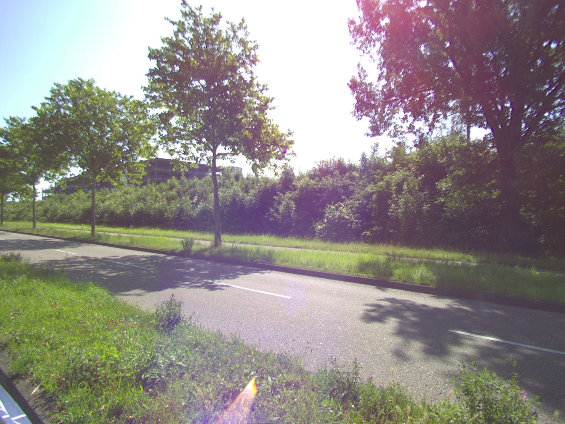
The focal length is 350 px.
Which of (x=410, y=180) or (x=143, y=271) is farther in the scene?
(x=410, y=180)

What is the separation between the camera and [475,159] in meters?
15.9

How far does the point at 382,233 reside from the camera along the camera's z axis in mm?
22402

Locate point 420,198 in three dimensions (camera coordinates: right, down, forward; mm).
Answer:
(8938, -853, 23337)

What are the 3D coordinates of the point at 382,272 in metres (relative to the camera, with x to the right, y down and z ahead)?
(2.69, 1.59, 9.62)

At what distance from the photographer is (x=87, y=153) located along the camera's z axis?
2788cm

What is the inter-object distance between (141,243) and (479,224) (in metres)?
19.5

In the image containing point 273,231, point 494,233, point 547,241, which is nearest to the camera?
point 547,241

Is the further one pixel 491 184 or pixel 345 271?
pixel 491 184

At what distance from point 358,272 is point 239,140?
386 inches

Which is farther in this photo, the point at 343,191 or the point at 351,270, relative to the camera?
the point at 343,191

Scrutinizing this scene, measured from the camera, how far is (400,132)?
19491 mm

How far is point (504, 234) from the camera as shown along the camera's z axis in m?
18.3

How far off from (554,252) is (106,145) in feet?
87.6

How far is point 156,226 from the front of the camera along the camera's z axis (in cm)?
3998

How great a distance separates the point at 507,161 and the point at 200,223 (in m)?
25.4

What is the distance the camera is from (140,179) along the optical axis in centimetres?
2837

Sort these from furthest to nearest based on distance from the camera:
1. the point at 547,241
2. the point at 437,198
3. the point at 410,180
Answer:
the point at 410,180 → the point at 437,198 → the point at 547,241

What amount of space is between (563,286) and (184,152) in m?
16.0

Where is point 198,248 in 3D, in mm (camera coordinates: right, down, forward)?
(-3897, 1667, 16177)

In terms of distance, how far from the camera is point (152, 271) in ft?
34.4

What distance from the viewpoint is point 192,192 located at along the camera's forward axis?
4109 cm

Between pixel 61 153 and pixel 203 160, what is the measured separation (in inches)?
451
